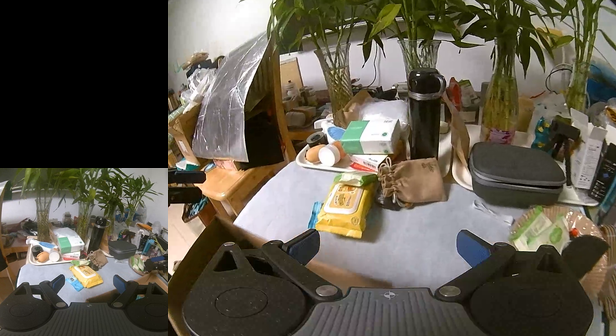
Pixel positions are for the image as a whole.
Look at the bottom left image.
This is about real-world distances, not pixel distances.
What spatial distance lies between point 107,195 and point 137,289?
683mm

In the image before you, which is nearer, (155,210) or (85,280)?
(85,280)

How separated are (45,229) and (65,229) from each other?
5.84 inches

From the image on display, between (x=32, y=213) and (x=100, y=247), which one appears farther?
(x=32, y=213)

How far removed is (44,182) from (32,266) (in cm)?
43.9

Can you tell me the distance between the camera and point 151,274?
26.9 cm

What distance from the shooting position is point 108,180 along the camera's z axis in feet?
1.678

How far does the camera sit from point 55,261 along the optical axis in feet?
1.524

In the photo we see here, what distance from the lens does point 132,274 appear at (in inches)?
19.74

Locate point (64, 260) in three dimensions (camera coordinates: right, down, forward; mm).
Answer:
(-104, 46, 501)

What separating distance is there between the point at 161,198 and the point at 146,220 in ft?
1.552

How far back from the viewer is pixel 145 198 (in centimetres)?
113.0

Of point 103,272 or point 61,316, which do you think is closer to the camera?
point 61,316

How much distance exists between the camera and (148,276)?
26.8 centimetres

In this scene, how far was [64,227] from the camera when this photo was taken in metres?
0.910

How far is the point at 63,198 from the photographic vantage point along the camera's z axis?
526mm

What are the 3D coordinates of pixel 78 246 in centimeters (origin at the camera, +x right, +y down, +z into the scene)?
(-2.7, -3.2, 50.6)
